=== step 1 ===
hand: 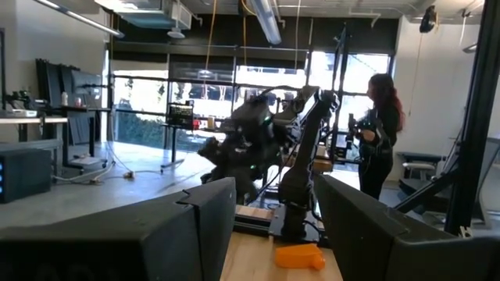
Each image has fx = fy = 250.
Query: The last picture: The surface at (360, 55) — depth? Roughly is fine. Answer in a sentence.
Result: From the lens, the surface at (360, 55) is about 4.5 m away.
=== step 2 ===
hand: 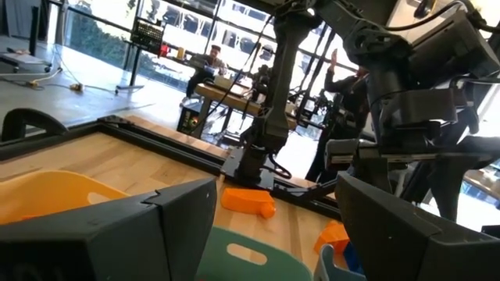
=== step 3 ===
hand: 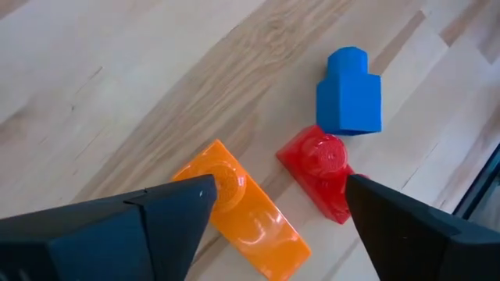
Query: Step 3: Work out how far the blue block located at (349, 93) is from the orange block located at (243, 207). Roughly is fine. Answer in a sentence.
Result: A straight line from the blue block located at (349, 93) to the orange block located at (243, 207) would be 0.1 m long.
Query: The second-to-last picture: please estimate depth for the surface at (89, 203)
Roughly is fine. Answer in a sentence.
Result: The photo places the surface at (89, 203) at a depth of 0.3 m.
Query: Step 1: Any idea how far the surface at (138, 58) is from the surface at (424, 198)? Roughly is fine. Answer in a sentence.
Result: The distance from the surface at (138, 58) to the surface at (424, 198) is 5.0 m.
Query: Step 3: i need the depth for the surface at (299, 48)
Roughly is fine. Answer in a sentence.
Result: The surface at (299, 48) appears at a camera distance of 0.2 m.
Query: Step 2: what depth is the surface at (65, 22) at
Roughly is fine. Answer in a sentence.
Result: The camera sees the surface at (65, 22) at a depth of 3.9 m.
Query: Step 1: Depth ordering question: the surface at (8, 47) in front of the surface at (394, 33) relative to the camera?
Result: Yes
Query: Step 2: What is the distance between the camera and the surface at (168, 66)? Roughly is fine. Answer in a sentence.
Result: Seen from the camera, the surface at (168, 66) lies at a depth of 4.0 m.
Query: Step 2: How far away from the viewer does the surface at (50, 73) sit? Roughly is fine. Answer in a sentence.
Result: The surface at (50, 73) lies at roughly 3.2 m from the camera.
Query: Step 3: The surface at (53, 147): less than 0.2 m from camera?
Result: Yes
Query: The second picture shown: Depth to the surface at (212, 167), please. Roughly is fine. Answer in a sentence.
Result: The surface at (212, 167) has a depth from the camera of 0.6 m.
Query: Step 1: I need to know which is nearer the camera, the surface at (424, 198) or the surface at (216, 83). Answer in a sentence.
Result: Between the surface at (424, 198) and the surface at (216, 83), the one more in the foreground is the surface at (424, 198).
